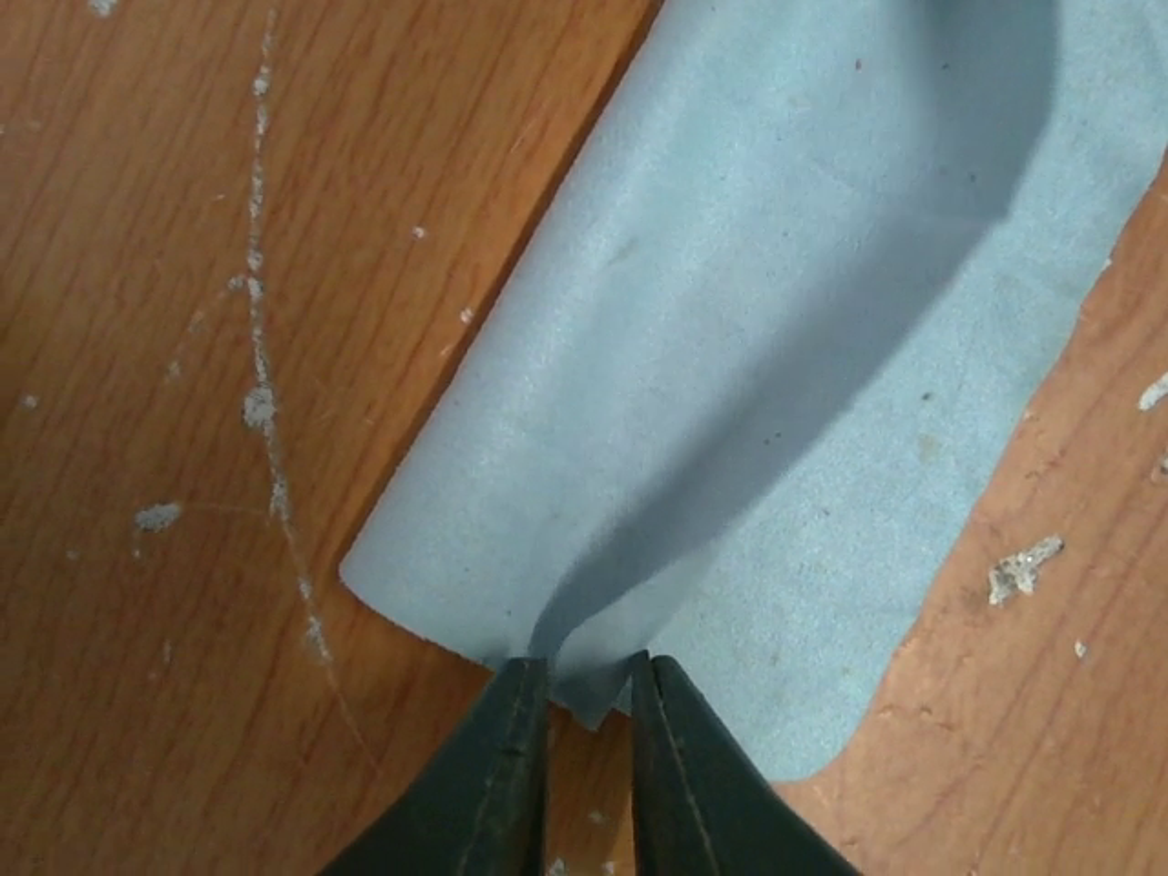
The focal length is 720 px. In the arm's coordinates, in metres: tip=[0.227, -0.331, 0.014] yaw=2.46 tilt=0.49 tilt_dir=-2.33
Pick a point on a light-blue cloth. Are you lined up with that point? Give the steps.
Light-blue cloth: at (716, 437)
Where the gripper would land: (587, 692)
Error right in the picture ≈ 0.019 m
Error up in the picture ≈ 0.036 m
Picture right, in the arm's axes = (cos(yaw), sin(yaw)) = (cos(2.46), sin(2.46)) = (-0.777, 0.630)
Picture up, in the arm's axes = (-sin(yaw), cos(yaw)) = (-0.630, -0.777)
Move = error right · picture right + error up · picture up = 0.019 · (-0.777, 0.630) + 0.036 · (-0.630, -0.777) = (-0.037, -0.016) m
Goal = tip + move = (0.227, -0.331) + (-0.037, -0.016) = (0.190, -0.347) m
Length of the move = √((-0.037)² + (-0.016)²) = 0.040 m
Lined up (within 0.02 m)? 0.040 ≥ 0.02, so no
